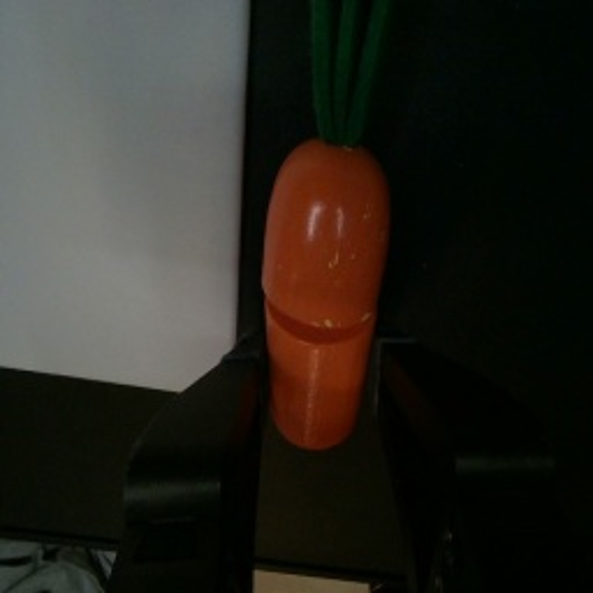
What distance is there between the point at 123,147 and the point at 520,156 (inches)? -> 5.2 in
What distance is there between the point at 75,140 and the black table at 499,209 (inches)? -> 5.8 in
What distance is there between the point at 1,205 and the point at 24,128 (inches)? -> 1.0 in
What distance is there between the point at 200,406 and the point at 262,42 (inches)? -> 3.2 in
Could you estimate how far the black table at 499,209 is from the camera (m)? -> 0.126 m
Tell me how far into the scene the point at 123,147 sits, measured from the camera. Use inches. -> 4.8 in
